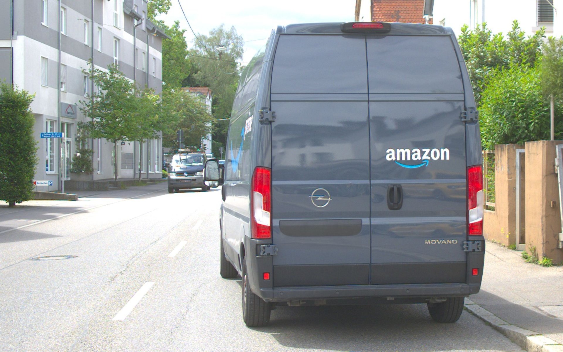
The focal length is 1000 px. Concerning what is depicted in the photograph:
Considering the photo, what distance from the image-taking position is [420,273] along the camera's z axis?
8.27 metres

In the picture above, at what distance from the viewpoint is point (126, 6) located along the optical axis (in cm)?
6331

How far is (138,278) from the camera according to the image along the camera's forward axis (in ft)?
43.1

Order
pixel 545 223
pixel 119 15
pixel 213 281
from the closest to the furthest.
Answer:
pixel 213 281, pixel 545 223, pixel 119 15

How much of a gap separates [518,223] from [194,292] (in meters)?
5.86

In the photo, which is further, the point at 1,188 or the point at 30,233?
the point at 1,188

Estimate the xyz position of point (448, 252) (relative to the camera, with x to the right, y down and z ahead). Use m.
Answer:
(1.39, 0.65, 8.27)

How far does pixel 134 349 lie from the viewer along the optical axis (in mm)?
8233

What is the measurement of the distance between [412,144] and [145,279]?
5780 mm

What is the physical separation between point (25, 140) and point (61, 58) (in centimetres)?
1661

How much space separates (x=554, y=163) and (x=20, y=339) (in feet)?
25.6

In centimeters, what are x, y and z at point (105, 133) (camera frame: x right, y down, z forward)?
(-903, -200, 5219)

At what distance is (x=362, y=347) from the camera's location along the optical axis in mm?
8315

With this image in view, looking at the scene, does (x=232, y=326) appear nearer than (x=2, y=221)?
Yes

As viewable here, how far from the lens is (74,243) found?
747 inches

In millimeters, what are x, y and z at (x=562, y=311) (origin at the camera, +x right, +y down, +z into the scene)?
(2819, 1380, 10005)

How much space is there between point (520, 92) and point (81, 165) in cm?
3715

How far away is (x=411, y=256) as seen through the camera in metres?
8.36

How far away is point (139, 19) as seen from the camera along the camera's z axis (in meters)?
66.0

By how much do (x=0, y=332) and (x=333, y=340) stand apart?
9.95 ft

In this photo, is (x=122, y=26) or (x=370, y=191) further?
(x=122, y=26)

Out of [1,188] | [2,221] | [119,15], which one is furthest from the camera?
[119,15]

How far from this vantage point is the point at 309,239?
325 inches
